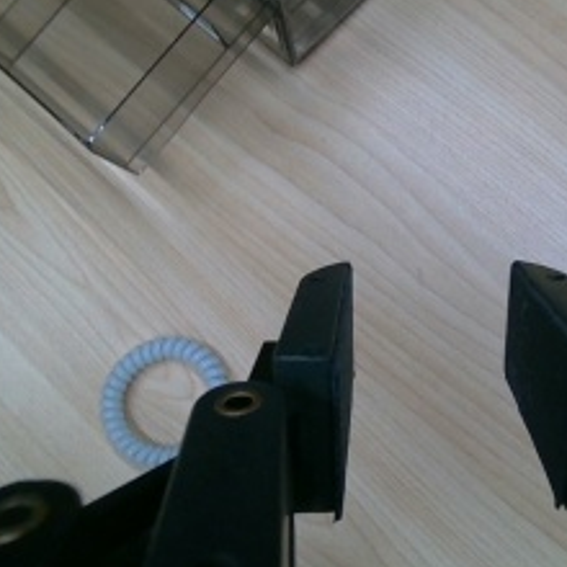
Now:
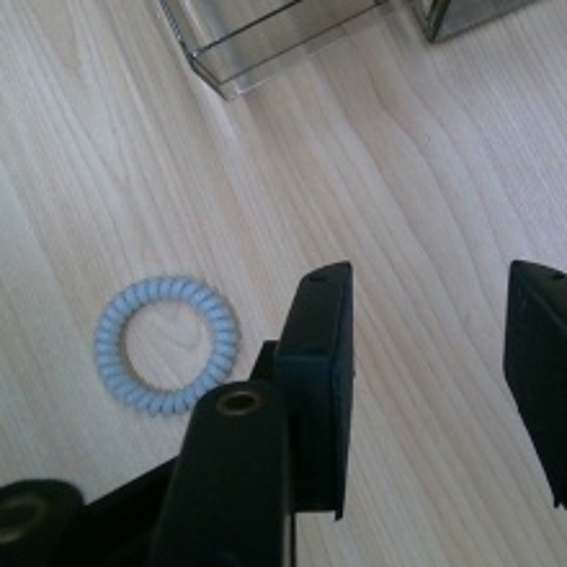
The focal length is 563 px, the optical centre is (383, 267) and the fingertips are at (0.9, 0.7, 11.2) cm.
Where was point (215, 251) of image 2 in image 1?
[180, 306]
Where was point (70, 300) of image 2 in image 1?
[72, 399]
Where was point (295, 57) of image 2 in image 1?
[180, 119]
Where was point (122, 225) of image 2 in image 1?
[94, 317]
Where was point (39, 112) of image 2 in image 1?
out of view
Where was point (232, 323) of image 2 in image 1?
[217, 359]
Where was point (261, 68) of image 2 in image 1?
[155, 137]
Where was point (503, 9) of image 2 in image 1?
[342, 15]
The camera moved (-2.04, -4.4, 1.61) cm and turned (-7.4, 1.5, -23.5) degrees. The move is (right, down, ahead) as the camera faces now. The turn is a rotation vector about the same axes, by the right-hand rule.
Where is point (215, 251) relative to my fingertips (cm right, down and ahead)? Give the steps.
Same point in image 1: (180, 306)
Lens distortion: small
Without the rotation = (180, 306) rotated by (7.4, -1.5, 23.5) degrees = (178, 146)
Disparity in y = 146 - 251 = -105 px
Pixels from centre = 146 - 267 = -121 px
Depth = (focal length × move down - pixels from centre × move ahead) / disparity = (563 × (-4.4) - (-121) × 1.61) / (-105) = (-2477.2 - (-194.81)) / (-105) = -2282.39 / (-105) = 21.7 cm
Right of the camera = (x - centre x) × depth / focal length = (215 - 383) × 21.7 / 563 = -6.5 cm
Down from the camera = (y - centre y) × depth / focal length = (251 - 267) × 21.7 / 563 = -0.6 cm
Offset = (right, down, depth) - fingertips = (-6.5, -0.6, 21.7) - (0.9, 0.7, 11.2) = (-7.4, -1.3, 10.5) cm
Between the fingers? no
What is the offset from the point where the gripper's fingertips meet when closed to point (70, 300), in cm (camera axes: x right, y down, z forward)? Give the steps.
Same point in image 1: (72, 399)
Lens distortion: small
Without the rotation = (72, 399) rotated by (7.4, -1.5, 23.5) degrees = (43, 190)
Disparity in y = 190 - 300 = -110 px
Pixels from centre = 190 - 267 = -77 px
Depth = (focal length × move down - pixels from centre × move ahead) / disparity = (563 × (-4.4) - (-77) × 1.61) / (-110) = (-2477.2 - (-123.97)) / (-110) = -2353.23 / (-110) = 21.4 cm
Right of the camera = (x - centre x) × depth / focal length = (70 - 383) × 21.4 / 563 = -11.9 cm
Down from the camera = (y - centre y) × depth / focal length = (300 - 267) × 21.4 / 563 = 1.3 cm
Offset = (right, down, depth) - fingertips = (-11.9, 1.3, 21.4) - (0.9, 0.7, 11.2) = (-12.8, 0.6, 10.2) cm
Between the fingers? no
